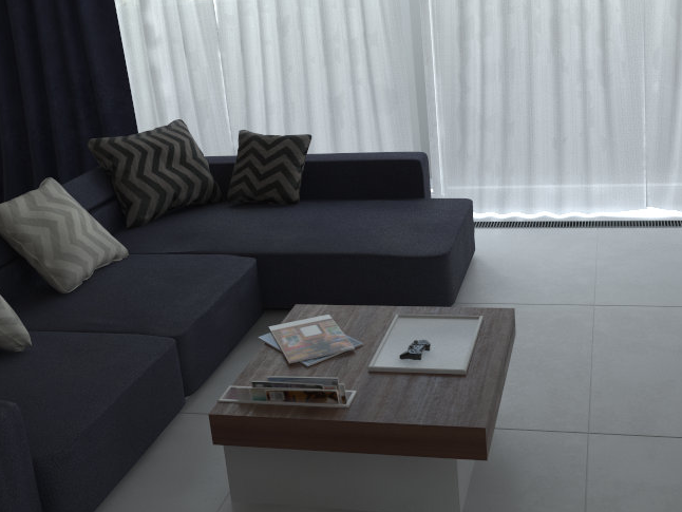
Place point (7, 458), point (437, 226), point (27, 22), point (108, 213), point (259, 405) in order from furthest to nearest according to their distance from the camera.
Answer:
point (27, 22) → point (108, 213) → point (437, 226) → point (259, 405) → point (7, 458)

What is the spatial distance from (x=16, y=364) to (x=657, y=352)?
7.64 feet

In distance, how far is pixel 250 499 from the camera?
2891 mm

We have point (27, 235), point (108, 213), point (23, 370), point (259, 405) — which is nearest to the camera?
point (259, 405)

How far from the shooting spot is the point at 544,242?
4823 millimetres

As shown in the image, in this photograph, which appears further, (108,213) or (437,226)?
(108,213)

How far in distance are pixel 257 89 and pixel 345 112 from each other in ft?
1.82

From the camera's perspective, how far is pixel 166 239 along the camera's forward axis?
4440mm

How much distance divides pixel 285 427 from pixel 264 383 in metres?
0.16

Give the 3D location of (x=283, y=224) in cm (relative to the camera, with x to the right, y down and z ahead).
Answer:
(-27, -15, 441)

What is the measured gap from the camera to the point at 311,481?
9.21ft

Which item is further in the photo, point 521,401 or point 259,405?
point 521,401

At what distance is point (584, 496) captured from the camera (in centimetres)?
275

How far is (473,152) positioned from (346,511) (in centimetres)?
287

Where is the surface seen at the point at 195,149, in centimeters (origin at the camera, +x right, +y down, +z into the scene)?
(-76, -56, 491)

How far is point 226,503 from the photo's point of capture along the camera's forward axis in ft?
9.54

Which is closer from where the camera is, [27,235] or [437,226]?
[27,235]

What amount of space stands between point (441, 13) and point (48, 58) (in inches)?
95.4

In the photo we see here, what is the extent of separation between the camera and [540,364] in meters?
3.55

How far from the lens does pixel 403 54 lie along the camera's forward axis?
5.17 m

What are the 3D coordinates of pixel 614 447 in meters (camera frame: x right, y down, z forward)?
(0.87, 0.61, 2.97)

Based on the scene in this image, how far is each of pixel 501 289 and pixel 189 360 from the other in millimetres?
1531

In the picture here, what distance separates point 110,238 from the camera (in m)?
4.15
